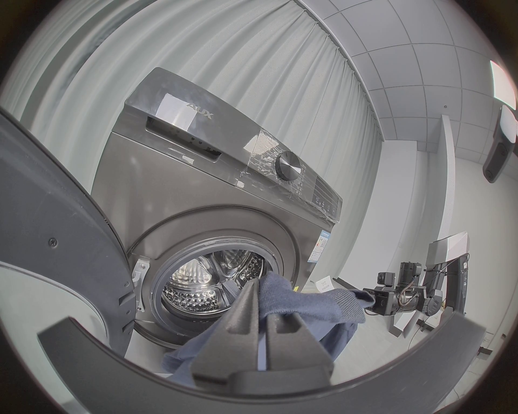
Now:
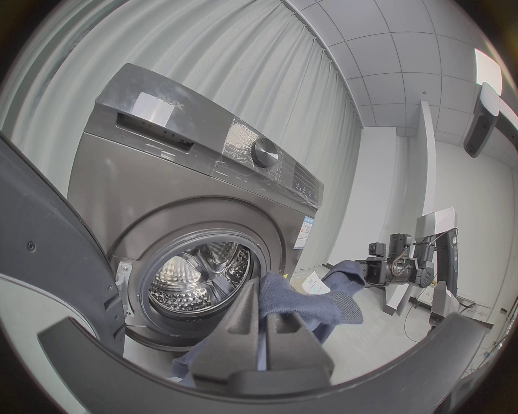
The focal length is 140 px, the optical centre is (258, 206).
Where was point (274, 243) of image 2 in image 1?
[289, 255]
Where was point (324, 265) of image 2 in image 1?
[335, 279]
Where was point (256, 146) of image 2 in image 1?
[280, 159]
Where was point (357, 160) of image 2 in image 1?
[376, 174]
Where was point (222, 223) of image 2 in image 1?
[241, 231]
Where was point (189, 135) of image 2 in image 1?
[217, 145]
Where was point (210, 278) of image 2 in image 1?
[221, 281]
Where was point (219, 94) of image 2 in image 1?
[243, 102]
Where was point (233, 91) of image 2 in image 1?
[257, 99]
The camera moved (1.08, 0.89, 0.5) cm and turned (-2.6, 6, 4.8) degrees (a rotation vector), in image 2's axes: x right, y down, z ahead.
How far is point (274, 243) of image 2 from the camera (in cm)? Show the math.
In image 1: (289, 255)
Lens distortion: small
With the camera's turn undone = (289, 255) rotated by (2.6, -6, -4.8) degrees = (277, 245)
Shift in x = 277 − 274 = 3 px, too small to triangulate
Depth by eye ≈ 37.6 cm
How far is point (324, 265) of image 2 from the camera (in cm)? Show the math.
In image 1: (335, 279)
Lens distortion: too large to triangulate
Depth by eye ≈ 220.7 cm
